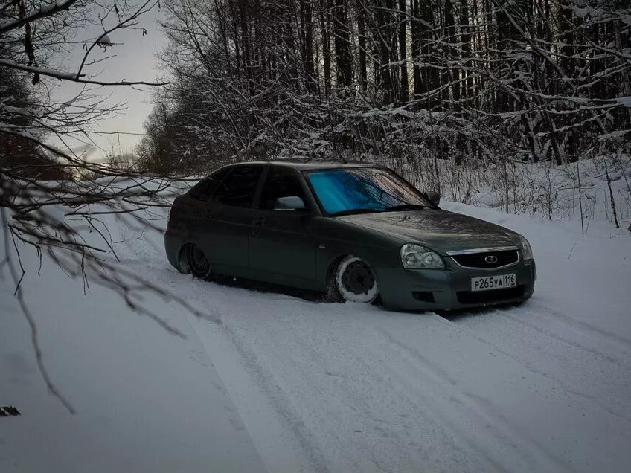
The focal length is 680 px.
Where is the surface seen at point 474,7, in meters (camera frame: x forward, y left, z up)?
(14.96, -3.51, 5.08)

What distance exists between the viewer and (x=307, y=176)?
25.2ft

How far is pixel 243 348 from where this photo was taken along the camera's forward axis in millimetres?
5599

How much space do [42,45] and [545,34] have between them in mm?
11205

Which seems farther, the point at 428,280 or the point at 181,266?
the point at 181,266

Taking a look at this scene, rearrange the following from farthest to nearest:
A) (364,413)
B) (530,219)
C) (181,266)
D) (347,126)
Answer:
(347,126)
(530,219)
(181,266)
(364,413)

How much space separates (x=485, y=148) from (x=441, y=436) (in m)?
12.5

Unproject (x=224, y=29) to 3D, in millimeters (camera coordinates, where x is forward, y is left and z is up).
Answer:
(28980, 3885, 8835)

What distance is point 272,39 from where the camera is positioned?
25009 millimetres

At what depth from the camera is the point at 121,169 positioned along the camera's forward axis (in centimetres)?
271

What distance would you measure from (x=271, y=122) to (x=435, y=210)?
1790 cm

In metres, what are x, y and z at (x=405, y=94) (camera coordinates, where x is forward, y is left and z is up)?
(22.26, -2.97, 4.68)

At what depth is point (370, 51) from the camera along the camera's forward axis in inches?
932

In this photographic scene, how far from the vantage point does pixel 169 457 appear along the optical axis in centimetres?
362

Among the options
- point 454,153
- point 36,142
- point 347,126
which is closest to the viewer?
point 36,142

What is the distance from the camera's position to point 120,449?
3693mm

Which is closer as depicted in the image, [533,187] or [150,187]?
[150,187]

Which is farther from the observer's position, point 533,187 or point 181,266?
point 533,187

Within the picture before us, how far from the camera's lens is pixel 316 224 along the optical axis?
7133 mm

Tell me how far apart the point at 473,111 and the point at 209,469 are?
13309mm

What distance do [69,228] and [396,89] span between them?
20296 mm

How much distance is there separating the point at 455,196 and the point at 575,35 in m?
5.00

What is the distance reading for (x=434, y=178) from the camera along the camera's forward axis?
1557 centimetres
